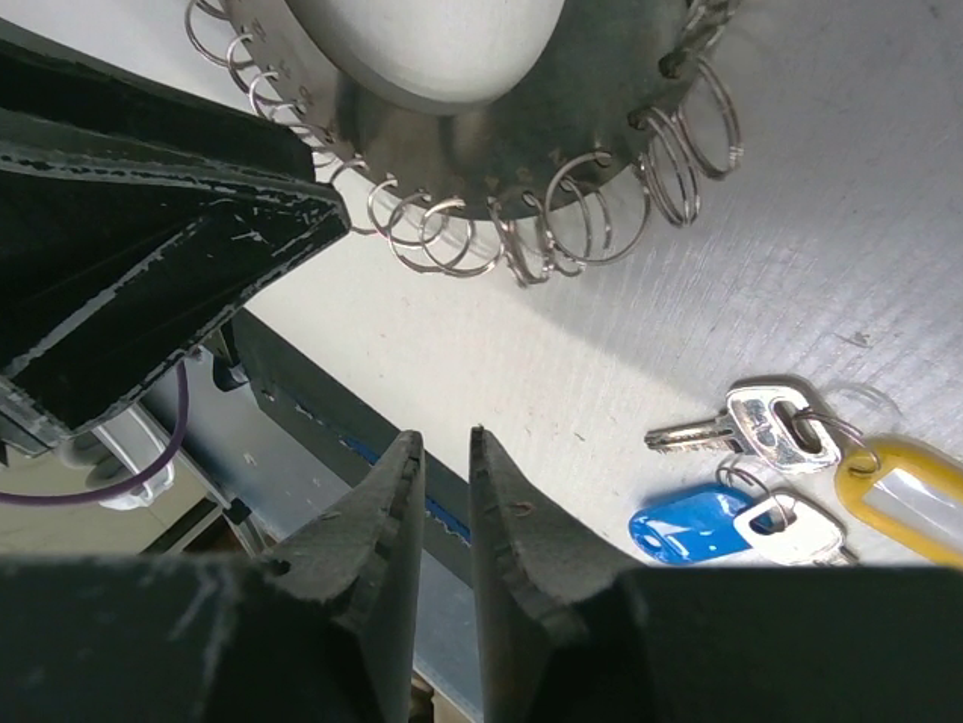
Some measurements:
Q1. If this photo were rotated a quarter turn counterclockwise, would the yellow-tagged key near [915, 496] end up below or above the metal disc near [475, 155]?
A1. Above

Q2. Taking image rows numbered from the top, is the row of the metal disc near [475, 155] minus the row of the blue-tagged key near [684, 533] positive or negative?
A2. Negative

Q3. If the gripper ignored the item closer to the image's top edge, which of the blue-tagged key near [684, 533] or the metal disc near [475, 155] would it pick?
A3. The blue-tagged key

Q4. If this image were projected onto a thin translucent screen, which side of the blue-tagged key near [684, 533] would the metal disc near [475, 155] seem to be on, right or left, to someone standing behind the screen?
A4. Right

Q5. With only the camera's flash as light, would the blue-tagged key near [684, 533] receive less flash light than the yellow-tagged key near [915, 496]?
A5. Yes

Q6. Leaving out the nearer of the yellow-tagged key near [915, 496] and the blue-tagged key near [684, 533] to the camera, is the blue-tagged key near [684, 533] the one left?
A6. Yes

